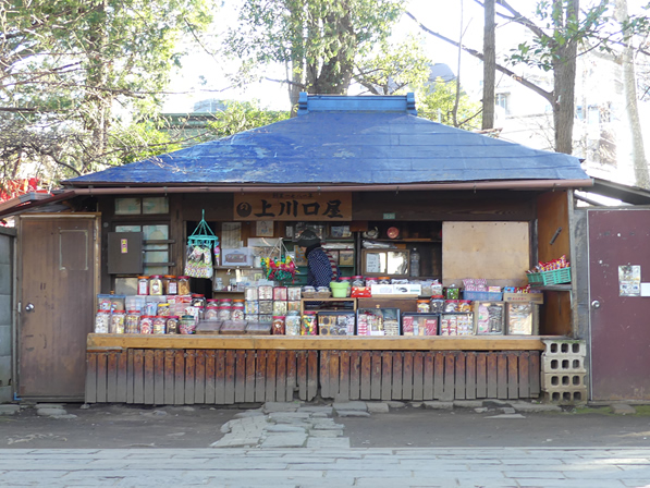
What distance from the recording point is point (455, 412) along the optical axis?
8.97 meters

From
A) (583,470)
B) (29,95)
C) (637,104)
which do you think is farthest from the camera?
(637,104)

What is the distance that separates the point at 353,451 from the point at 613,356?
14.7 ft

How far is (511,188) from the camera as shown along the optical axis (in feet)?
29.2

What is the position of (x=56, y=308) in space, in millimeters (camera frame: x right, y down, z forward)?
(-3865, 931, 9814)

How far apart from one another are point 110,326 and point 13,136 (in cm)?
318

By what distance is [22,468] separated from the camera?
19.0 ft

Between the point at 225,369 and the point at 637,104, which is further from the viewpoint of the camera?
the point at 637,104

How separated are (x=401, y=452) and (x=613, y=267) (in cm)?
452

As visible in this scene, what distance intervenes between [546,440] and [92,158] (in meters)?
8.89

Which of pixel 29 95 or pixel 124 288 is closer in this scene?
pixel 124 288

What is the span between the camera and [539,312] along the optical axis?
1010 cm

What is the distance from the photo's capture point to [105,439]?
7.58 metres

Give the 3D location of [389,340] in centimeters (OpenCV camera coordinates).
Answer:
(87, 130, 926)

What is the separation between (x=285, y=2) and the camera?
17182 mm

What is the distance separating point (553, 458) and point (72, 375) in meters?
6.72

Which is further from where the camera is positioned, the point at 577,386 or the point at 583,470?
the point at 577,386

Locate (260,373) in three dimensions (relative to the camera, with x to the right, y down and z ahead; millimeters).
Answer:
(-877, 1761, 9339)

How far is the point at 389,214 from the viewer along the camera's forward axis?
32.2 ft

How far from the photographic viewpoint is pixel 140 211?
9962mm

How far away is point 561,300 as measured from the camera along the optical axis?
941 cm

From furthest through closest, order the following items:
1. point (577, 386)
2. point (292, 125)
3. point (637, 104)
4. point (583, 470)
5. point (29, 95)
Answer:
point (637, 104), point (29, 95), point (292, 125), point (577, 386), point (583, 470)

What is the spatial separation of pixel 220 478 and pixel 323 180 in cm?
454
